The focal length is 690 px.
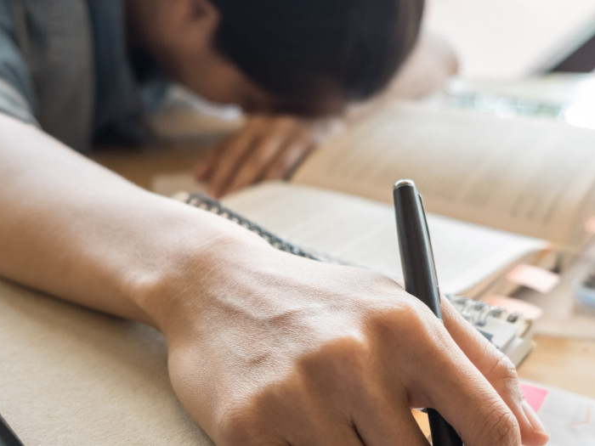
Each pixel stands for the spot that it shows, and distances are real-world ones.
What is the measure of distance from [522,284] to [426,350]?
21 centimetres

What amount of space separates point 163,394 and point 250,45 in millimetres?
529

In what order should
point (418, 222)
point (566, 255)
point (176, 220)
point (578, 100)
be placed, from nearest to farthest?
point (418, 222)
point (176, 220)
point (566, 255)
point (578, 100)

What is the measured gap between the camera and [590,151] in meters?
0.58

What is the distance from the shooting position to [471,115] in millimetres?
720

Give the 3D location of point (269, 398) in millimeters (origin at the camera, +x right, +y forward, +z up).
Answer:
(-11, 265, -67)

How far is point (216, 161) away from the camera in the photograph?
0.74 meters

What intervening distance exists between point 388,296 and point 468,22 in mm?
2269

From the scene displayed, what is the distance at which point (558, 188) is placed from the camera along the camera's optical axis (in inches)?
21.3

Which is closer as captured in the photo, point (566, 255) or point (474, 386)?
point (474, 386)

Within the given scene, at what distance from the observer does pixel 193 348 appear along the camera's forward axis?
311 millimetres

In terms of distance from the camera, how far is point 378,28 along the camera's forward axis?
0.74m

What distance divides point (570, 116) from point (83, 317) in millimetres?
664

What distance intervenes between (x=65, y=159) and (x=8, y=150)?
0.14 feet

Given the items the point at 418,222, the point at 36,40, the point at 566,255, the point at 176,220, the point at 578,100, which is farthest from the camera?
the point at 578,100

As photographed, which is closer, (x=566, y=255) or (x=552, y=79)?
(x=566, y=255)

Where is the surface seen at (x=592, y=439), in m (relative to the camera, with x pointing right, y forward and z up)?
(0.14, 0.32, -0.10)

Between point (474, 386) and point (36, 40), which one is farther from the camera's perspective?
point (36, 40)

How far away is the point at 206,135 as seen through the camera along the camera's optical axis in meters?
0.95

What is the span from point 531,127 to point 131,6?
20.3 inches

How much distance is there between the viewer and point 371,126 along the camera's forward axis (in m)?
0.72

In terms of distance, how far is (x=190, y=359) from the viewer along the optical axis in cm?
31

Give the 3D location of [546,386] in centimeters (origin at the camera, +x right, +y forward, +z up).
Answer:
(13, 36, -9)
